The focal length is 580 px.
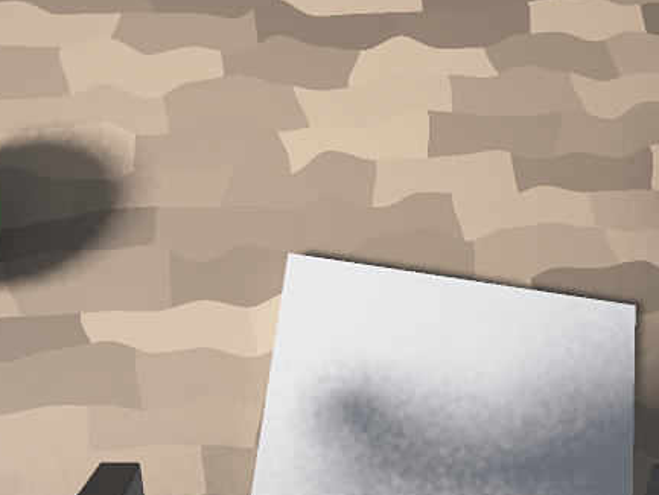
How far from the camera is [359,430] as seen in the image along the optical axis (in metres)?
0.14

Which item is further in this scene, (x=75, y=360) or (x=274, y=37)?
(x=274, y=37)

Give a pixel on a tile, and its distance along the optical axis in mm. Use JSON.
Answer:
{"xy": [443, 418], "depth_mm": 144}

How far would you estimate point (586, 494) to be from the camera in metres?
0.14

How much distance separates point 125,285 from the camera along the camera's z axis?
151 mm

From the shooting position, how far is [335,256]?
0.16 m

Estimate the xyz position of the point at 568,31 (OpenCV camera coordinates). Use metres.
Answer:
(0.074, -0.067, 0.183)

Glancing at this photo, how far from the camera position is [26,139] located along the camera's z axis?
0.520 feet

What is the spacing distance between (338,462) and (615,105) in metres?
0.13

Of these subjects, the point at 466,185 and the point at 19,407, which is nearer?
the point at 19,407

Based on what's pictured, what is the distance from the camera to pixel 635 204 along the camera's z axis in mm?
170

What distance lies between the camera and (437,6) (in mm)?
180

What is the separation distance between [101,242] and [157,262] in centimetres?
1.6

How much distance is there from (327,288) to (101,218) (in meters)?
0.06

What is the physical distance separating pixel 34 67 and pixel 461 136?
0.402 feet

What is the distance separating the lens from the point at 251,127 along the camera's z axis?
0.542 feet

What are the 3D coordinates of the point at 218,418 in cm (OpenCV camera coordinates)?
(-2.8, 4.3, 14.6)

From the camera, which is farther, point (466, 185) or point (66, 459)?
point (466, 185)
